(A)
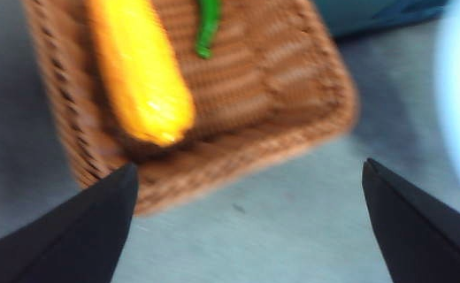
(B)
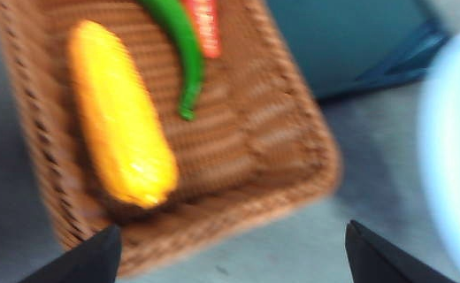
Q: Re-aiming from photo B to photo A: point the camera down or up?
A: down
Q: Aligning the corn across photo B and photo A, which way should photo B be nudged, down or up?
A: up
